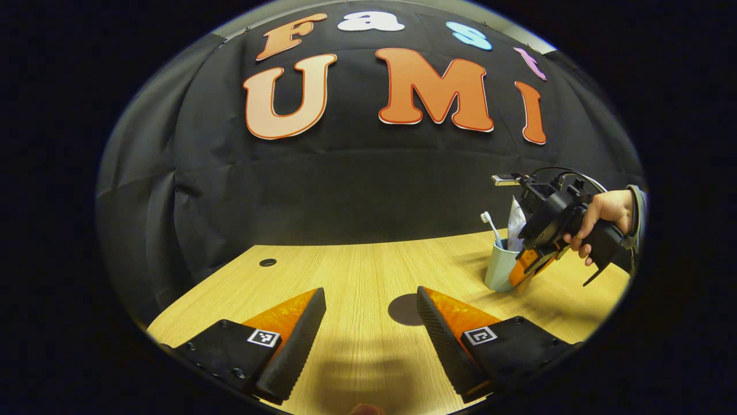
Operator: Which sits further from the lens, the surface at <223, 170> or the cup seen at <497, 268>?
Robot: the surface at <223, 170>
Operator: Where along the depth axis is the dark round coaster seen at <403, 309>, counting from the camera?
Robot: 30.2 cm
Operator: What's the spatial distance between the cup seen at <497, 268> and the dark round coaster seen at <403, 309>?
Robot: 21.2 cm
Operator: Find the depth of the surface at <437, 148>.
Robot: 49.4 cm
Operator: How far from the camera would you say the surface at <304, 245> is?
Robot: 61.8 cm
Operator: Can you see whether the surface at <223, 259> or the surface at <469, 132> is farther from the camera?
Robot: the surface at <223, 259>
Operator: Distance between the surface at <223, 259> and the surface at <223, 170> please
Robot: 40.2 cm
